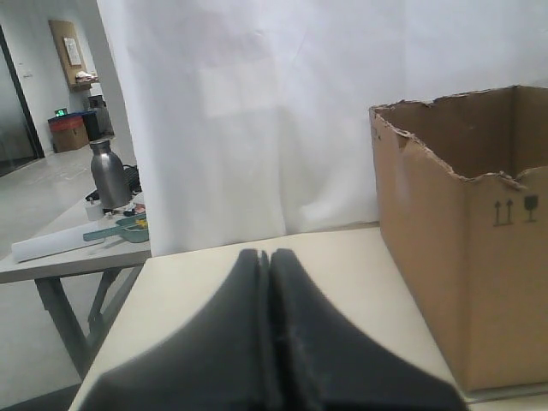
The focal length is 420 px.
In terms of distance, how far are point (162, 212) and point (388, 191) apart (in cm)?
36.0

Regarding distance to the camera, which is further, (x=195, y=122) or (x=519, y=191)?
(x=195, y=122)

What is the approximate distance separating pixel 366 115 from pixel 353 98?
3.3cm

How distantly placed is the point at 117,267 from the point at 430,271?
65.0 cm

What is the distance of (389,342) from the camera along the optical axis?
1.465ft

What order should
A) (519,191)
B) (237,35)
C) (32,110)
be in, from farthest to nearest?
(32,110) > (237,35) > (519,191)

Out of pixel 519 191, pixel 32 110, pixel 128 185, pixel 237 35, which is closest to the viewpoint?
pixel 519 191

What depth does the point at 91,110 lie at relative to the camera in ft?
17.93

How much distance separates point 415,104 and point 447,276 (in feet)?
0.90

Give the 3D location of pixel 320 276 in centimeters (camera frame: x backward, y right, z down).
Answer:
(-57.5, 6.6, 12.3)

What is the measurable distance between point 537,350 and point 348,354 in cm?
36.6

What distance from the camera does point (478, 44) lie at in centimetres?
60.7

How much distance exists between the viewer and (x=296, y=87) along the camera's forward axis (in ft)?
2.05

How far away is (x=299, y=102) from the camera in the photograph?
632mm

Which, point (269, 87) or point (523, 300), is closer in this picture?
point (523, 300)

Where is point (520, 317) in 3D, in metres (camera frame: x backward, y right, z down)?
(-0.335, 0.195, 0.103)

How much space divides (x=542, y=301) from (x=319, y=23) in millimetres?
439

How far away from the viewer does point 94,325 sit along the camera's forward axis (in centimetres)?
149.0

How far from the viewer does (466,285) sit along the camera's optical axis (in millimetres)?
328

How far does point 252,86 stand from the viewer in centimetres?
62.4

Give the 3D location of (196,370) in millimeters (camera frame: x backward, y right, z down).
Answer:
(-58, -10, 25)

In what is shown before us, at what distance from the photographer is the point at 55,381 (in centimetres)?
150.3

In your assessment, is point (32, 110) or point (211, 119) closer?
point (211, 119)
